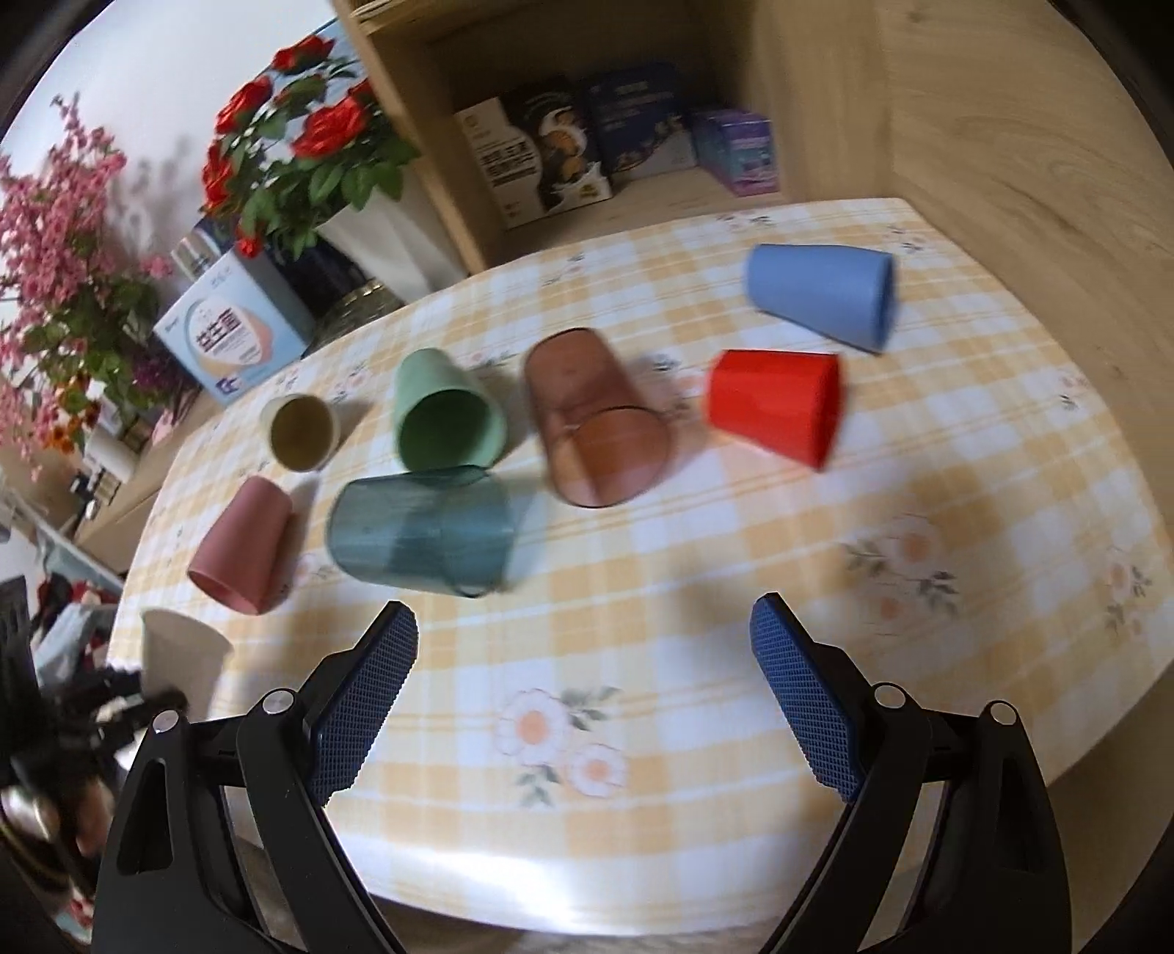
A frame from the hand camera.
Along its longest axis, how long is the brown cup near (605, 445)? Give it in cm. Roughly is fine. The longest visible dimension of the brown cup near (605, 445) is 11 cm.
Would the brown cup near (605, 445) make it through a 10 cm-wide passage? (yes/no) Yes
Range to the pink cup near (234, 561)? Give it in cm. Roughly is fine. The z-distance from the camera to the pink cup near (234, 561) is 26 cm.
At what distance from the camera does the brown cup near (605, 445) appear? Give it in cm. Roughly is fine. From the viewpoint of this photo, the brown cup near (605, 445) is 22 cm away.
which one is more distant the green cup near (446, 422) or the white flower vase near (401, 243) Between the green cup near (446, 422) and the white flower vase near (401, 243), the greater distance from the camera belongs to the white flower vase.
